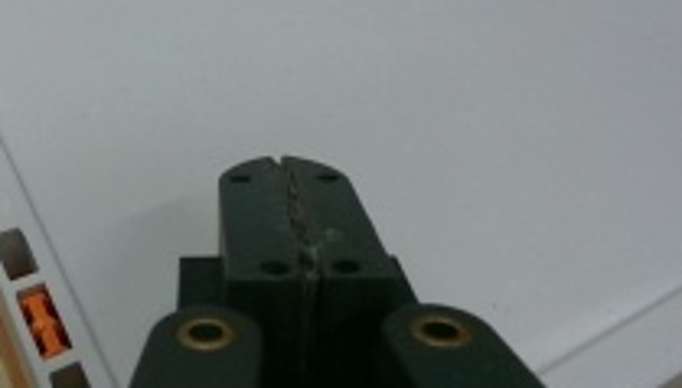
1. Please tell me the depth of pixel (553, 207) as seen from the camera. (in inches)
5.2
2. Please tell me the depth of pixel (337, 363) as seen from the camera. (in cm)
7.8
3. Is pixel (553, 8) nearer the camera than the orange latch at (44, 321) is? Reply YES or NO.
NO.
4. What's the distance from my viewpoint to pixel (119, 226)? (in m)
0.111
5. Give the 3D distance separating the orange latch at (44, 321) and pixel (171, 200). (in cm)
3.0
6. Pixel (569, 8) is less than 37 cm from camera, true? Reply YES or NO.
YES.
